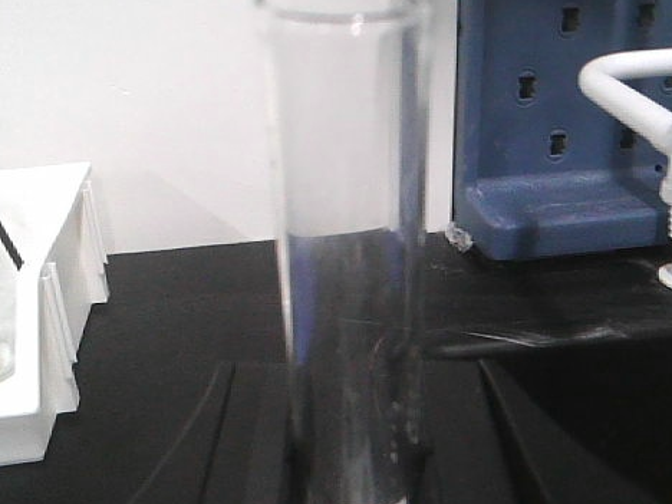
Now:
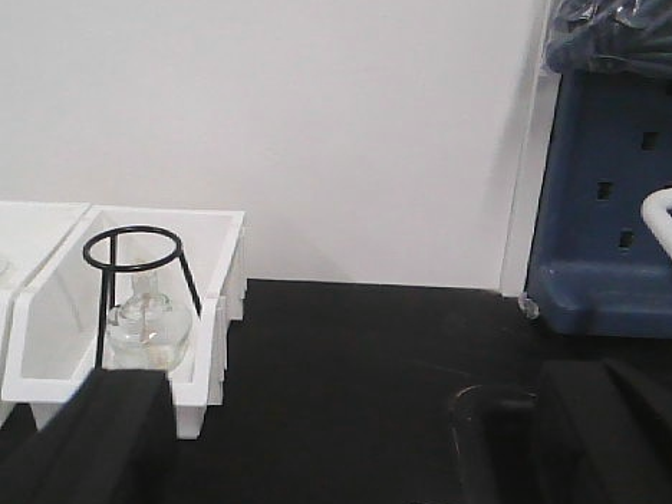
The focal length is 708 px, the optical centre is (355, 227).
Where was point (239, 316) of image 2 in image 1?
[101, 298]
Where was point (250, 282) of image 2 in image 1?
[114, 256]
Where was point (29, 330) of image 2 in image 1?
out of view
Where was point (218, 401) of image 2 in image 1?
[72, 406]
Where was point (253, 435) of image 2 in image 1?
[122, 443]
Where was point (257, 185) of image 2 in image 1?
[107, 134]
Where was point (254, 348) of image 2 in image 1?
[123, 333]
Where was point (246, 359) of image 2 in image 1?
[112, 349]
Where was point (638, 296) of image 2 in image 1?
[581, 205]
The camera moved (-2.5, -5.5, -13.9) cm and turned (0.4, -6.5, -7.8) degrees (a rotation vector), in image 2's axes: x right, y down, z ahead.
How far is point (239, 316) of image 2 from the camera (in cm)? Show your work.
In image 1: (101, 298)
Lens distortion: small
With the camera's turn undone = (101, 298) rotated by (-0.4, 6.5, 7.8) degrees = (181, 272)
Shift in x = 181 - 239 = -58 px
Pixels from centre = 181 - 355 = -174 px
Depth = (focal length · move right - pixels from centre · move ahead) / shift = (708 · (-2.5) - (-174) · (-13.9)) / (-58) = (-1770 - 2418.6) / (-58) = -4188.6 / (-58) = 72.2 cm
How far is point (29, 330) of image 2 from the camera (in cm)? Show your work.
In image 1: out of view, so can't triangulate
Estimated depth ≈ 54.8 cm
